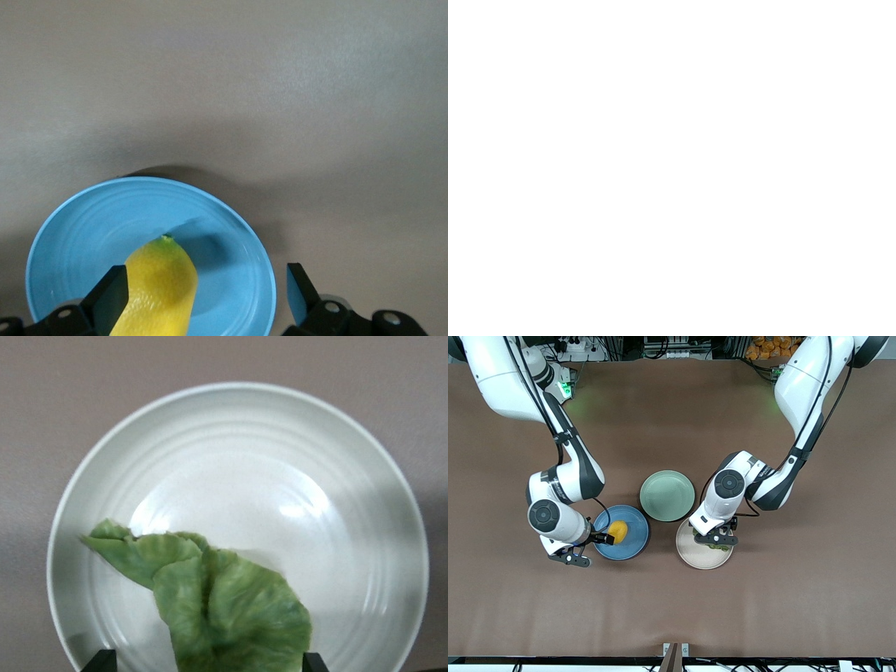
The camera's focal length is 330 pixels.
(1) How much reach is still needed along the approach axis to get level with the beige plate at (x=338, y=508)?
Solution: approximately 3.0 cm
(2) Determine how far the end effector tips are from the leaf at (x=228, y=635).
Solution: approximately 2.1 cm
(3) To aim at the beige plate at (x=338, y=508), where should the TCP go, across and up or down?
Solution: right by 7.2 cm, up by 8.1 cm
